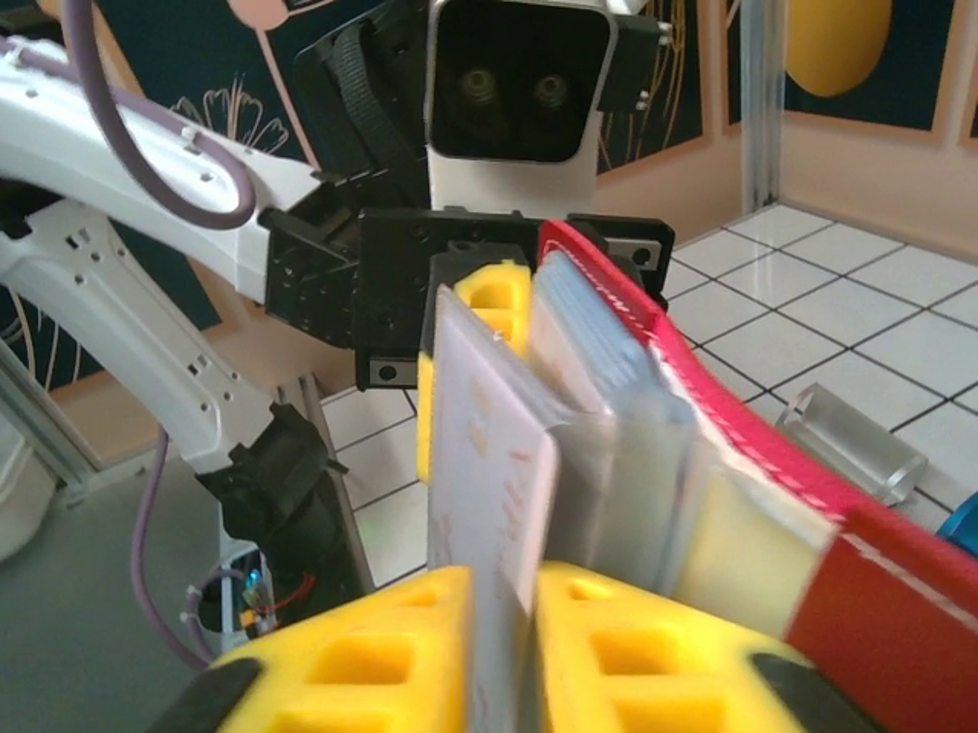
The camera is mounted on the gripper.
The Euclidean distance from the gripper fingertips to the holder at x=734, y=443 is 0.044 meters.
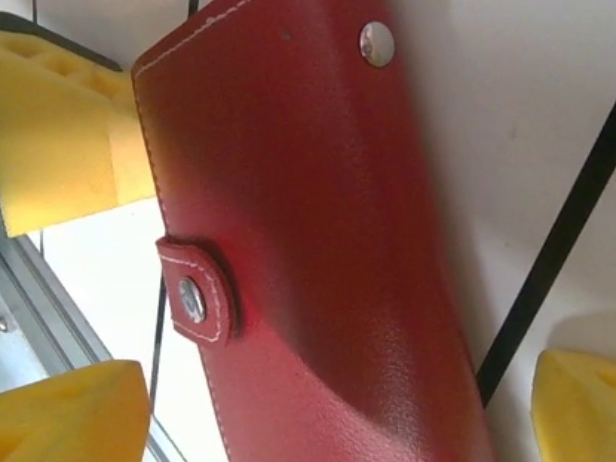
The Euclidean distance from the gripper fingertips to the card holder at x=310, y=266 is 0.019 meters.
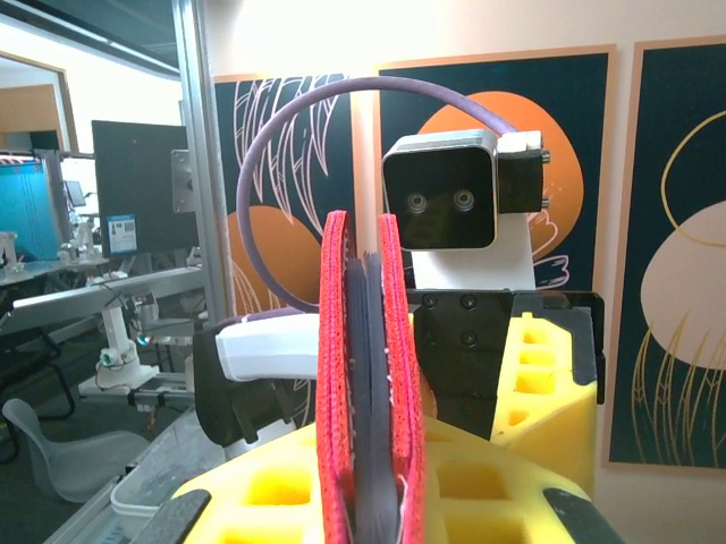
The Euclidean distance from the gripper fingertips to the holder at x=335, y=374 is 0.032 meters.
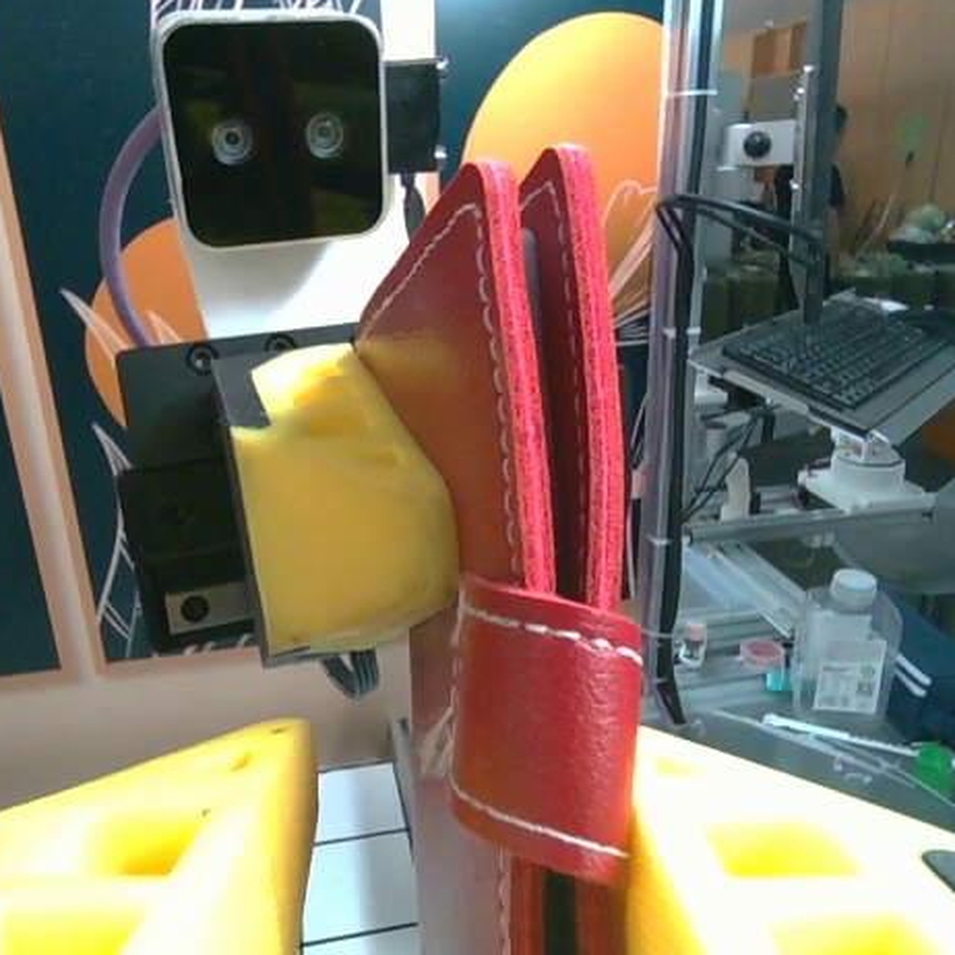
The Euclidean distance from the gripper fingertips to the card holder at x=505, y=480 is 0.035 meters.
